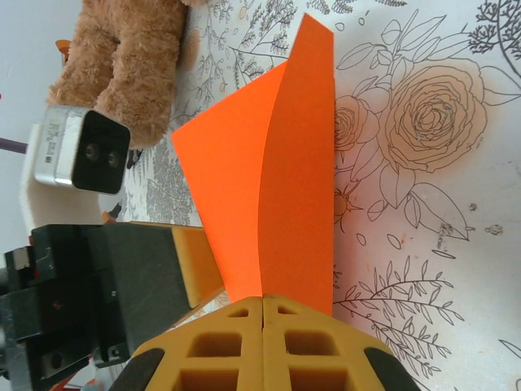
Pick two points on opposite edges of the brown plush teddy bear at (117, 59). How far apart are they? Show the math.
Real span ≈ 11.4 cm
Endpoints: (70, 45), (175, 76)
Apparent span = √((175 - 70)² + (76 - 45)²) = 109 px
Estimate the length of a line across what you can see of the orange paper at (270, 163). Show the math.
Real span ≈ 6.6 cm
Endpoints: (180, 163), (333, 164)
Apparent span = √((333 - 180)² + (164 - 163)²) = 153 px
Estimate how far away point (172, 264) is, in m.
0.138
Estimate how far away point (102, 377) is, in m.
0.593
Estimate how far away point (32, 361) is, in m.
0.126
